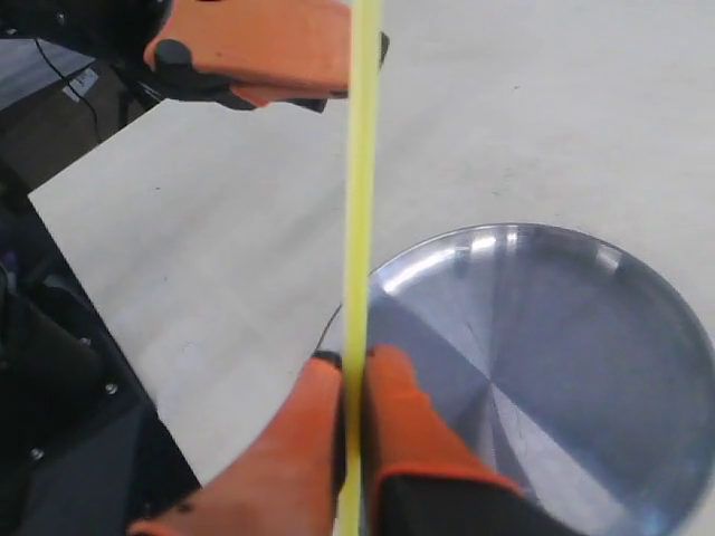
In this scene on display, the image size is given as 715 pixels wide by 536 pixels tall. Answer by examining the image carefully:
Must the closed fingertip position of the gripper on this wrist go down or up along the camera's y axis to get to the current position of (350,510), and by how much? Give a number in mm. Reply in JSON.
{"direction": "down", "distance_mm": 20}

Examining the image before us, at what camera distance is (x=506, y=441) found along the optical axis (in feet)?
1.149

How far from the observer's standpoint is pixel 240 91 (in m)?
0.211

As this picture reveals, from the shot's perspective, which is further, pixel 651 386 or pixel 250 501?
pixel 651 386

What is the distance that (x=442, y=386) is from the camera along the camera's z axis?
15.27 inches

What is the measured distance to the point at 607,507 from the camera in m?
0.308

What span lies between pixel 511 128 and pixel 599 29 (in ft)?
0.568

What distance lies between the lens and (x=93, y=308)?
0.583 m

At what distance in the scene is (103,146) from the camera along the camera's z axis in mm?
826

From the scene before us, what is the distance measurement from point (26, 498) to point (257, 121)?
0.481 metres

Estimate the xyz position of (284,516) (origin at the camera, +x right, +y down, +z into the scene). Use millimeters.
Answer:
(-8, 30, 61)

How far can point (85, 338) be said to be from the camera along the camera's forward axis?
51.2cm

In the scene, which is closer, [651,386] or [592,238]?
[651,386]

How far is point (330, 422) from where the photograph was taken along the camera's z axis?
3.36 inches

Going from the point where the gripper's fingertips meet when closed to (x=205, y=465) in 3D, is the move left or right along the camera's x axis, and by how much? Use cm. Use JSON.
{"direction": "left", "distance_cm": 11.2}

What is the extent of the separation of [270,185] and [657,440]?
438mm

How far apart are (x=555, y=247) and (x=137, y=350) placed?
0.379 metres

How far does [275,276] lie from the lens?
0.517 m

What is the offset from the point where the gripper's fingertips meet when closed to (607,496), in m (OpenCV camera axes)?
(0.141, 0.109, 0.191)

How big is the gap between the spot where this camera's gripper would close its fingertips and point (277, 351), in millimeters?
349

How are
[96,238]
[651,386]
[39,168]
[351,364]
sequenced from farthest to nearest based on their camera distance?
[39,168] → [96,238] → [651,386] → [351,364]

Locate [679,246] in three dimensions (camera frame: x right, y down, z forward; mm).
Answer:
(232, 0, 399)

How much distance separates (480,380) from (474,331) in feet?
0.128

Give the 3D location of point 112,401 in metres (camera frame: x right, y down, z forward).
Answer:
(-0.200, 0.128, 0.456)

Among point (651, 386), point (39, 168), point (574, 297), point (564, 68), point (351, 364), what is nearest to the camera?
point (351, 364)

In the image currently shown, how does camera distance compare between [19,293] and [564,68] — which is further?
[564,68]

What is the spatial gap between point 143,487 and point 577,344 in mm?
331
